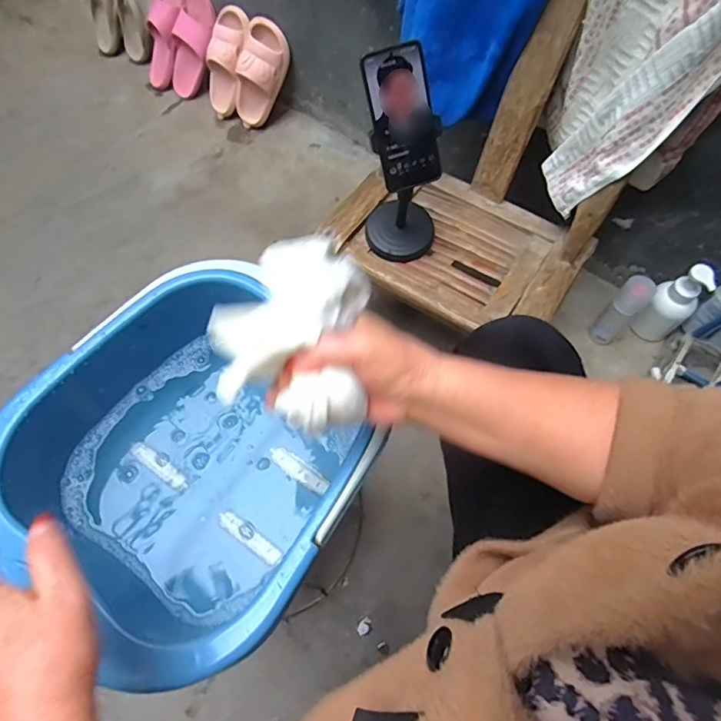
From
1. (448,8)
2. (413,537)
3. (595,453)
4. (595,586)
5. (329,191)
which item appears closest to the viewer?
(595,586)

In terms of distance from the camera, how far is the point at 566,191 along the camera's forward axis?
75.3 centimetres

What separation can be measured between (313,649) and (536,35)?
0.96m

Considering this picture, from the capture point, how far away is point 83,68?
1.50 meters

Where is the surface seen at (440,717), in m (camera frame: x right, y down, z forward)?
(0.036, 0.161, 0.227)

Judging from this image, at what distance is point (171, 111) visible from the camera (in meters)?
1.39

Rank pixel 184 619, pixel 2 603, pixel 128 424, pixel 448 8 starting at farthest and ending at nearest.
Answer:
pixel 448 8 > pixel 128 424 > pixel 184 619 > pixel 2 603

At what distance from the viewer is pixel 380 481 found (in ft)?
2.98

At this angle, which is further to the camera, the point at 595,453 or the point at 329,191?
the point at 329,191

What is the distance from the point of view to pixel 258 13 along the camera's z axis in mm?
1167

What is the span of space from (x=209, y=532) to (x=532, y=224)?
68.2 cm

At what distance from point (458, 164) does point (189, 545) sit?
3.086 feet

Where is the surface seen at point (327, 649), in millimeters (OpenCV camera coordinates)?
(-53, 455, 796)

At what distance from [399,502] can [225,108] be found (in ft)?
3.60

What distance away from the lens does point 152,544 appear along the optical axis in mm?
527

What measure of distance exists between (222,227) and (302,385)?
95.2 cm

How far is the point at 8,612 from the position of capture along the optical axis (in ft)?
0.89

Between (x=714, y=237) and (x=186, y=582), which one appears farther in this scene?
(x=714, y=237)

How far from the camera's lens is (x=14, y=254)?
1164 millimetres

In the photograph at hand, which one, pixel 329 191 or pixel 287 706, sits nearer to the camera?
pixel 287 706

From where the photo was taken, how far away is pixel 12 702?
0.26 metres

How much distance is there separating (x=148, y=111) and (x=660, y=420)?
4.884 feet

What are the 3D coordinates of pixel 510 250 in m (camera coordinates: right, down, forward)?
(0.248, -0.181, 0.835)
